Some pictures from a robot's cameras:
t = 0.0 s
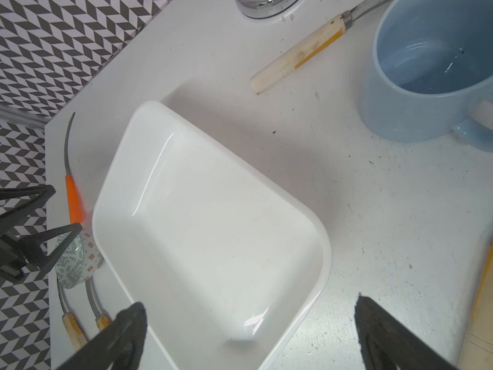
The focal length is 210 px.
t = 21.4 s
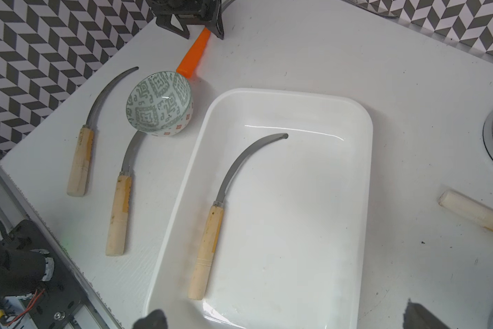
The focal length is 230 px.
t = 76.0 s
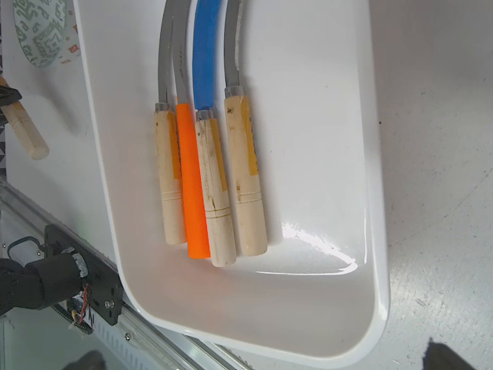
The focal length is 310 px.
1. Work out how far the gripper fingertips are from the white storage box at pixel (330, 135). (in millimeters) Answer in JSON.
{"value_mm": 174}
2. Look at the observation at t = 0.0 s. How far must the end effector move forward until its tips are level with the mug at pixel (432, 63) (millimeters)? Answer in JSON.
{"value_mm": 174}
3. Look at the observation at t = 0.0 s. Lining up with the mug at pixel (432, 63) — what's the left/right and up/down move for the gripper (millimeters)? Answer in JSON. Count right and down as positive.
{"right_mm": 189, "down_mm": -102}
